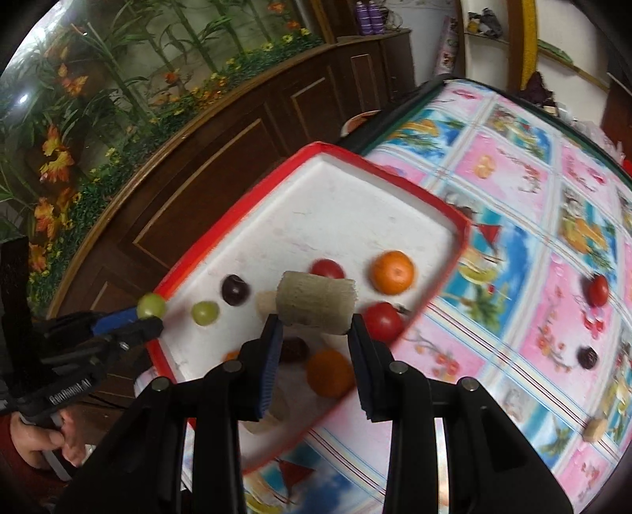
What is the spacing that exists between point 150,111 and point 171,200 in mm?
345

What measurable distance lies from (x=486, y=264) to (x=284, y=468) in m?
0.256

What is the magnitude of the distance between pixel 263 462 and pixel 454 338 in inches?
7.50

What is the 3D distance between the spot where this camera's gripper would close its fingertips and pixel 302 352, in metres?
0.062

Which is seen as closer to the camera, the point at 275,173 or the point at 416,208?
the point at 416,208

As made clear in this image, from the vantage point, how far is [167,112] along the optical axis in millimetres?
609

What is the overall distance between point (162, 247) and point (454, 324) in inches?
36.58

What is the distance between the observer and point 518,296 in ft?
0.525

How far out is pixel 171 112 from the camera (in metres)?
0.617

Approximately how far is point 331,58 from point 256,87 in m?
0.455

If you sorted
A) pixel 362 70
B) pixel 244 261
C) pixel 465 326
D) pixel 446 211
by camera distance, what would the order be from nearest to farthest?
pixel 465 326
pixel 446 211
pixel 244 261
pixel 362 70

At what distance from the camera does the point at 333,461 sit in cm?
14.4

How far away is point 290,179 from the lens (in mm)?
275

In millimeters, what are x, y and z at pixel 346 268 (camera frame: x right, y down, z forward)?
(30, 7, 217)

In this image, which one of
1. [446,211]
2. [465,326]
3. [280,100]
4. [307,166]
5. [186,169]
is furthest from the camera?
[280,100]

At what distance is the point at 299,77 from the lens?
0.837 metres

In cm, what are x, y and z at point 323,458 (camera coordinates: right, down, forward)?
(0.8, 15.9, 14.7)

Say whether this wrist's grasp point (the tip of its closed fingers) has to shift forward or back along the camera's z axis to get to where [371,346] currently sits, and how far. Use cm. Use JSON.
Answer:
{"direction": "back", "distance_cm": 3.8}

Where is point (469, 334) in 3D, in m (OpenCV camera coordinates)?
(0.128, 0.061, 0.163)

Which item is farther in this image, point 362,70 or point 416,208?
point 362,70

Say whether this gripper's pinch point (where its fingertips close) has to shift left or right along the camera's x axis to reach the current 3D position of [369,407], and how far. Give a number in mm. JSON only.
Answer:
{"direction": "right", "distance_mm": 17}

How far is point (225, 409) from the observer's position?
5.8cm

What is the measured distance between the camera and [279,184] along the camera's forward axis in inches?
10.57

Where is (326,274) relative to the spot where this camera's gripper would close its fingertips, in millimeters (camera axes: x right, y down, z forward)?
(9, -26, 61)

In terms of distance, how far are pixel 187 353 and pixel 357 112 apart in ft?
4.697

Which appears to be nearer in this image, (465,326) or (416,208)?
(465,326)

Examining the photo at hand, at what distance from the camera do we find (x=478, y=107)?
0.929 feet
